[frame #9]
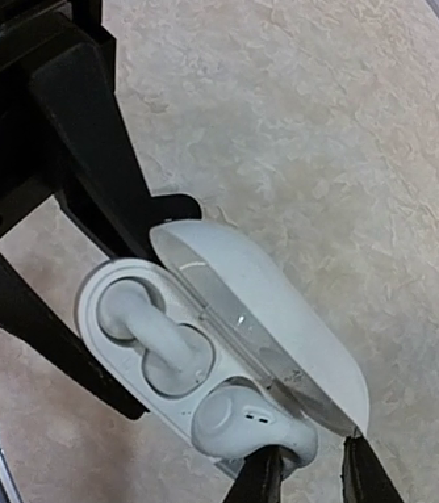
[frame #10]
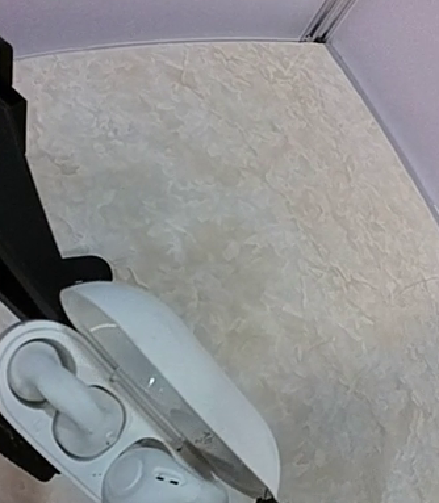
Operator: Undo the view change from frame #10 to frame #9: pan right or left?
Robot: Right
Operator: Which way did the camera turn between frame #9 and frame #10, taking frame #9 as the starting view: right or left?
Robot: Right
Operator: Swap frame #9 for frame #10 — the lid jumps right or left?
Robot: Left
